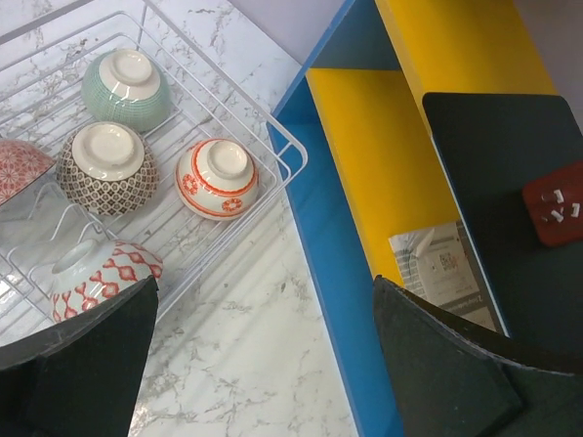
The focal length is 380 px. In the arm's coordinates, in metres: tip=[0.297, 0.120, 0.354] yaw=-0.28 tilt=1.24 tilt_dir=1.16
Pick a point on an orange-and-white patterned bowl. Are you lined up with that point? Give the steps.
Orange-and-white patterned bowl: at (217, 178)
Going straight down, the gripper lands at: (163, 347)
Error right in the image ≈ 0.036 m
Error up in the image ≈ 0.188 m
Image right, in the arm's axes = (cos(yaw), sin(yaw)) = (cos(-0.28), sin(-0.28)) = (0.961, -0.276)
Image up, in the arm's axes = (-sin(yaw), cos(yaw)) = (0.276, 0.961)
Move = error right × image right + error up × image up = 0.036 × (0.961, -0.276) + 0.188 × (0.276, 0.961) = (0.086, 0.171) m
New position = tip + move = (0.297, 0.120) + (0.086, 0.171) = (0.383, 0.291) m
Distance to move = √(0.086² + 0.171²) = 0.191 m
Lined up (within 0.02 m)? 0.191 ≥ 0.02, so no
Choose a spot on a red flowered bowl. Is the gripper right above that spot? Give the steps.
Red flowered bowl: at (9, 165)
Going straight down, the gripper lands at: (163, 347)
Error right in the image ≈ -0.159 m
Error up in the image ≈ 0.141 m
Image right, in the arm's axes = (cos(yaw), sin(yaw)) = (cos(-0.28), sin(-0.28)) = (0.961, -0.276)
Image up, in the arm's axes = (-sin(yaw), cos(yaw)) = (0.276, 0.961)
Move = error right × image right + error up × image up = -0.159 × (0.961, -0.276) + 0.141 × (0.276, 0.961) = (-0.114, 0.179) m
New position = tip + move = (0.297, 0.120) + (-0.114, 0.179) = (0.183, 0.299) m
Distance to move = √((-0.114)² + 0.179²) = 0.212 m
Lined up (within 0.02 m)? 0.212 ≥ 0.02, so no
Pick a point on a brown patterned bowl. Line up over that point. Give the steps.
Brown patterned bowl: at (106, 170)
Going straight down, the gripper lands at: (163, 347)
Error right in the image ≈ -0.084 m
Error up in the image ≈ 0.173 m
Image right, in the arm's axes = (cos(yaw), sin(yaw)) = (cos(-0.28), sin(-0.28)) = (0.961, -0.276)
Image up, in the arm's axes = (-sin(yaw), cos(yaw)) = (0.276, 0.961)
Move = error right × image right + error up × image up = -0.084 × (0.961, -0.276) + 0.173 × (0.276, 0.961) = (-0.033, 0.189) m
New position = tip + move = (0.297, 0.120) + (-0.033, 0.189) = (0.264, 0.309) m
Distance to move = √((-0.033)² + 0.189²) = 0.192 m
Lined up to begin with (within 0.02 m)? 0.192 ≥ 0.02, so no
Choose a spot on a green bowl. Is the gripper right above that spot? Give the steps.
Green bowl: at (141, 114)
Going straight down, the gripper lands at: (163, 347)
Error right in the image ≈ -0.058 m
Error up in the image ≈ 0.274 m
Image right, in the arm's axes = (cos(yaw), sin(yaw)) = (cos(-0.28), sin(-0.28)) = (0.961, -0.276)
Image up, in the arm's axes = (-sin(yaw), cos(yaw)) = (0.276, 0.961)
Move = error right × image right + error up × image up = -0.058 × (0.961, -0.276) + 0.274 × (0.276, 0.961) = (0.020, 0.279) m
New position = tip + move = (0.297, 0.120) + (0.020, 0.279) = (0.317, 0.399) m
Distance to move = √(0.020² + 0.279²) = 0.280 m
Lined up (within 0.02 m)? 0.280 ≥ 0.02, so no
